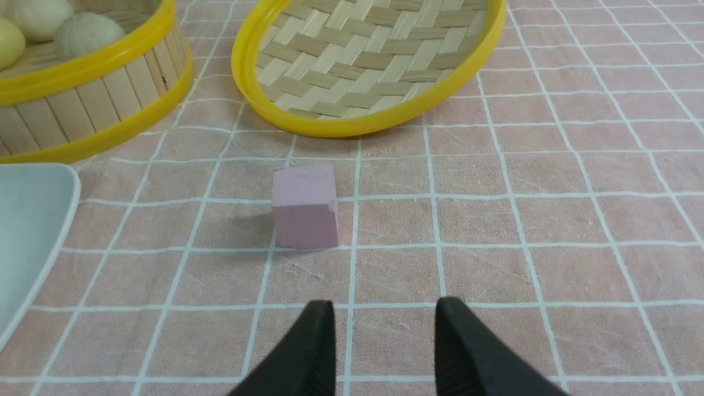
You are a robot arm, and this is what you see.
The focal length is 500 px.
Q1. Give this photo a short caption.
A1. Block and woven baskets on a grid-patterned surface

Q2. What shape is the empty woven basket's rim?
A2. Its rim is rounded.

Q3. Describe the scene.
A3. A small block sits on a tiled-pattern surface with pale grid lines, seen above two dark gripper fingers. Behind it are two woven baskets with yellow rims, one of them holding pale rounded items. Part of a whitish dish or tray shows at the left edge.

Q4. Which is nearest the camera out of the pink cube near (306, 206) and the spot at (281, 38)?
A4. pink cube near (306, 206)

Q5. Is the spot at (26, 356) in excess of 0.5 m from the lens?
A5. no

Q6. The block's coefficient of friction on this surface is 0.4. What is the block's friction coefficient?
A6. The block's coefficient of friction on this surface is 0.4.

